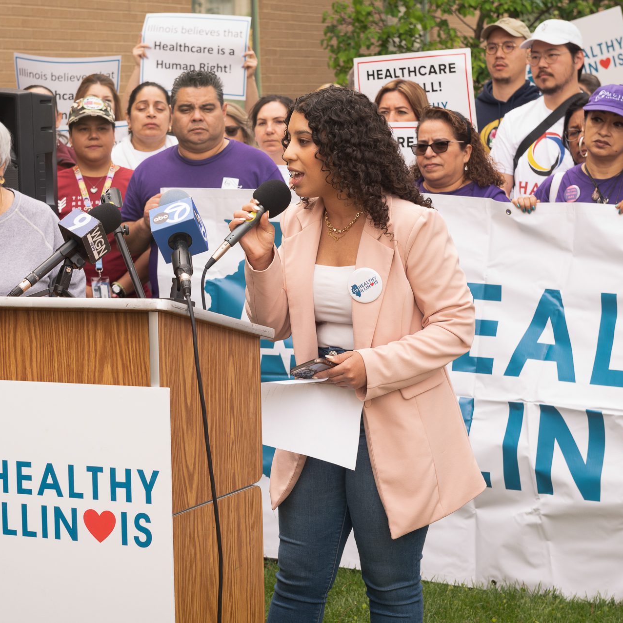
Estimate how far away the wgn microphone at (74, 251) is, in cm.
278.3
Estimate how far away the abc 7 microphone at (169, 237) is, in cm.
266.6
